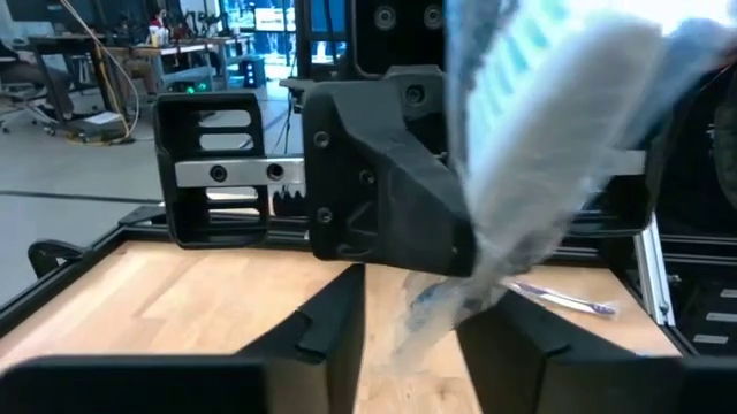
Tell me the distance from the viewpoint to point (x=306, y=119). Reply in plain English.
From the lens, point (x=306, y=119) is about 11.7 cm away.
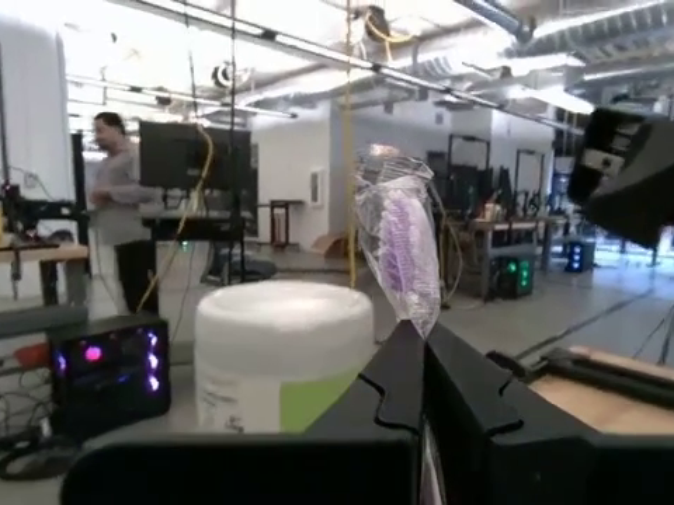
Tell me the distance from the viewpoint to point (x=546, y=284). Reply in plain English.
From the lens, point (x=546, y=284) is about 511.9 cm away.
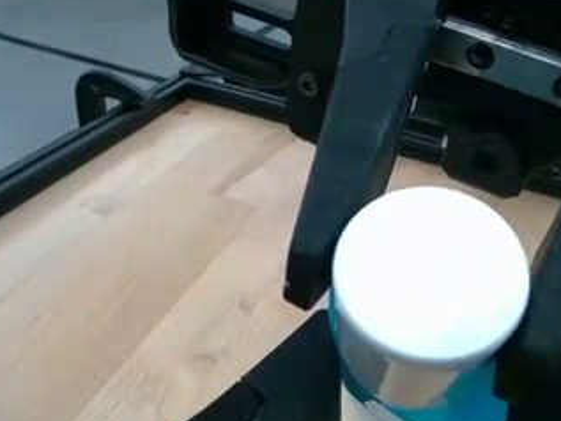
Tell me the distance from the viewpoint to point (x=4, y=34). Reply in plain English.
From the lens, point (x=4, y=34) is about 314.8 cm away.
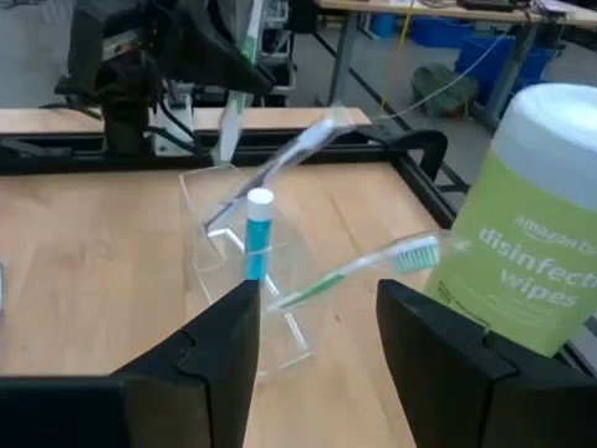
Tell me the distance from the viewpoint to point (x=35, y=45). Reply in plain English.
From the lens, point (x=35, y=45) is about 304.2 cm away.
